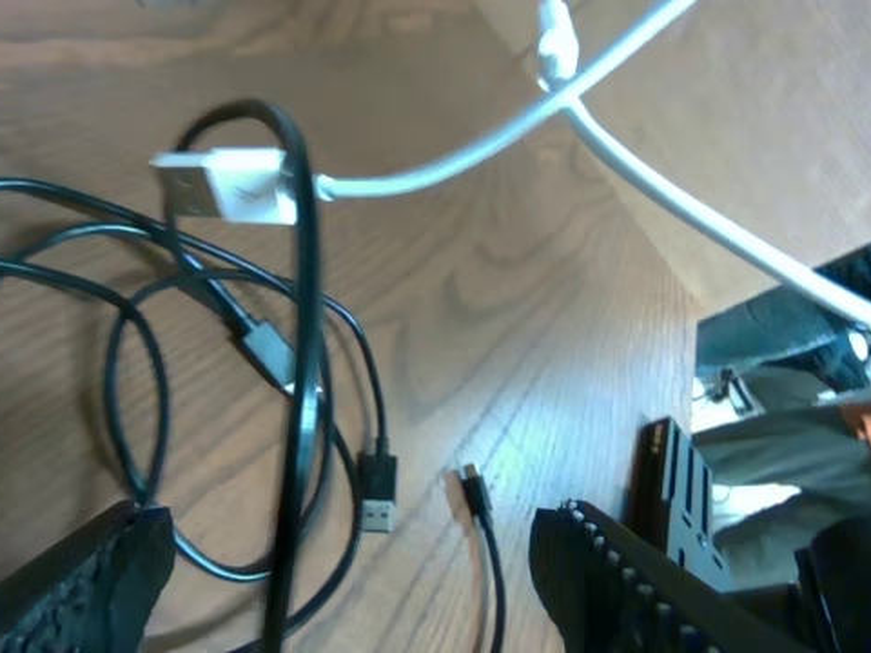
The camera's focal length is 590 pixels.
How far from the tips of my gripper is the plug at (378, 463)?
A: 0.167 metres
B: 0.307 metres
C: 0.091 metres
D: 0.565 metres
A: 0.167 metres
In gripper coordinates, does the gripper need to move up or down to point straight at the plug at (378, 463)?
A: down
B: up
A: down
